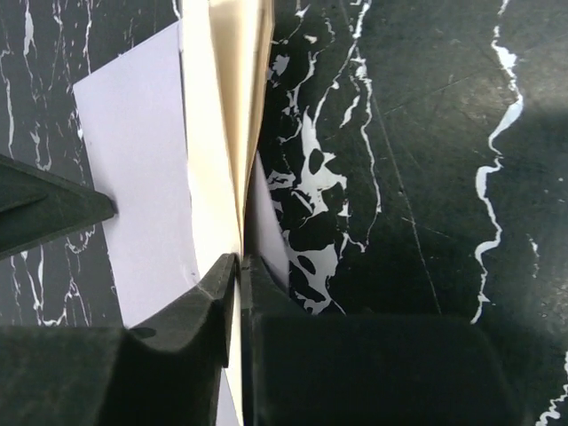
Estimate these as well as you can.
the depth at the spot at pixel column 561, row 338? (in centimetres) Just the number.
12.1
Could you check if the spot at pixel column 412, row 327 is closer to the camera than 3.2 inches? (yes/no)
yes
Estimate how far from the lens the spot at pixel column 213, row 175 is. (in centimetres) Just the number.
14.1
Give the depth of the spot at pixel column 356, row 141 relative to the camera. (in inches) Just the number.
5.7
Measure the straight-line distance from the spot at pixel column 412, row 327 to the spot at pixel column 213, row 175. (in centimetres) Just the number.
11.6
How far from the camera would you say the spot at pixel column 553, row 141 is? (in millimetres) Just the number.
115
